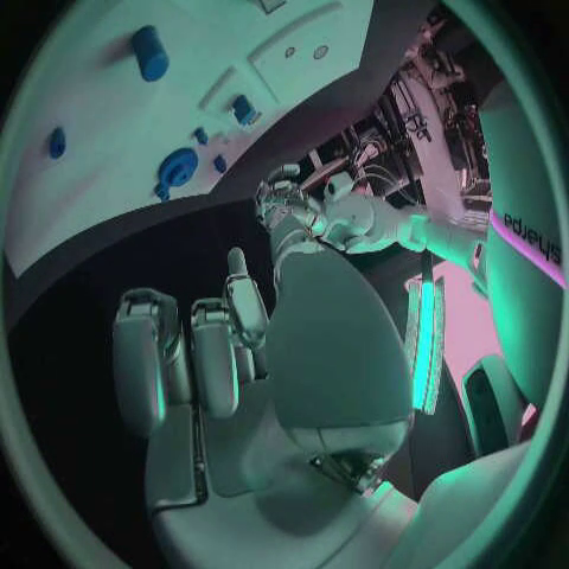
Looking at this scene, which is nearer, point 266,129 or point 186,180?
point 186,180

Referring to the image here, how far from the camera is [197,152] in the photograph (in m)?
0.188

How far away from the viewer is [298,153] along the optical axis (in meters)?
0.500

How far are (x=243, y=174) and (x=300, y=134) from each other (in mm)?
181

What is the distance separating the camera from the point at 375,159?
1105mm

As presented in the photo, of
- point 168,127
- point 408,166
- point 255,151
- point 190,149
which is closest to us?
point 168,127

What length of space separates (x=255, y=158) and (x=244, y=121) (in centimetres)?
22.5

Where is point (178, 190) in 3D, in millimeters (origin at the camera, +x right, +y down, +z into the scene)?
(-184, -137, 236)

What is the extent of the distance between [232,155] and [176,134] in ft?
0.506

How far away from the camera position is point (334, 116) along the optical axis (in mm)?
336

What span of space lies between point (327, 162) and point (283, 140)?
1.363 meters

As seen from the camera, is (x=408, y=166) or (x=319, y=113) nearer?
(x=319, y=113)

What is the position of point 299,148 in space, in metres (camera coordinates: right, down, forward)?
(0.065, -0.364, 0.459)

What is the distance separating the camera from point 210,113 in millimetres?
134

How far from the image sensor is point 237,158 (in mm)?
289

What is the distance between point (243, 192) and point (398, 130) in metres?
0.619

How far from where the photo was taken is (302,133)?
35.5cm

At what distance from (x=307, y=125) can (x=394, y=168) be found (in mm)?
1208

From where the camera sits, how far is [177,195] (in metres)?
0.247

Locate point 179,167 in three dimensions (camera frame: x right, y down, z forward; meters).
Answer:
(-0.137, -0.128, 0.171)

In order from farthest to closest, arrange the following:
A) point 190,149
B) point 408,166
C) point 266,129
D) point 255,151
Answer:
point 408,166 → point 255,151 → point 266,129 → point 190,149

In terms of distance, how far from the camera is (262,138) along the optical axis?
0.273m

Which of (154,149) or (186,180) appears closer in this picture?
(154,149)
